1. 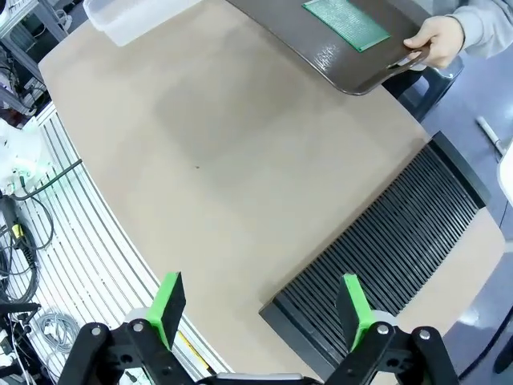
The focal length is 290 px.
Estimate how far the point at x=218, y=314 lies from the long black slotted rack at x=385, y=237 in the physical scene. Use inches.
12.6
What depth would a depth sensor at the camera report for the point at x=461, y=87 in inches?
58.0
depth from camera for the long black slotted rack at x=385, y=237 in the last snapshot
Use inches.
18.4
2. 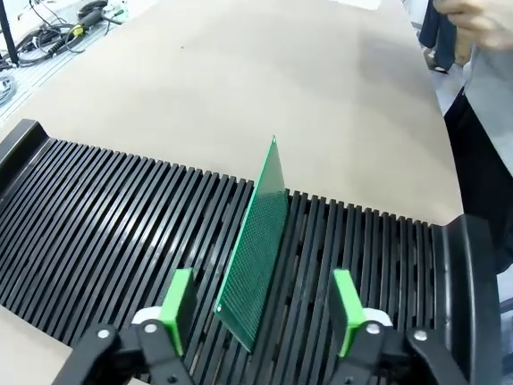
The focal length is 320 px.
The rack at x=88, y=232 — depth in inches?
9.2
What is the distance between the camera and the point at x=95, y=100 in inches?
15.0
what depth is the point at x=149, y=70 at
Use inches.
16.7
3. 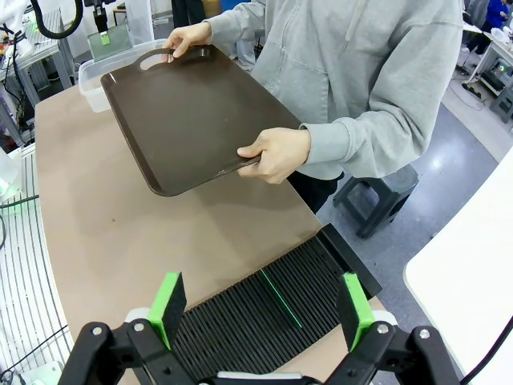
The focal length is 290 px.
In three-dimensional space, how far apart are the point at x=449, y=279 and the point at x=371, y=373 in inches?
27.8
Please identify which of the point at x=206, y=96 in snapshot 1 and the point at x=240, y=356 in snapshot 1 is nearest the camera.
point at x=240, y=356 in snapshot 1
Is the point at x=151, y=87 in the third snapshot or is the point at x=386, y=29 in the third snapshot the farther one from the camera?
point at x=151, y=87 in the third snapshot
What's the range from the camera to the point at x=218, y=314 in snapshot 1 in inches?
18.5
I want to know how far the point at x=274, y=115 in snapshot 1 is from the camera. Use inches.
21.1
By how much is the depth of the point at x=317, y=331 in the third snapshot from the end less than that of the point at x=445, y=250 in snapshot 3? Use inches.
7.6
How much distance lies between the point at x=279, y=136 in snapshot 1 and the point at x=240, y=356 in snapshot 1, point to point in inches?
16.0
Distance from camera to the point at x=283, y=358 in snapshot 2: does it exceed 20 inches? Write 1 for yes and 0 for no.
0
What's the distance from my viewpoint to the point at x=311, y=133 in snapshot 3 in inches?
18.1
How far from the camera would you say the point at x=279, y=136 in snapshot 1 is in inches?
20.8
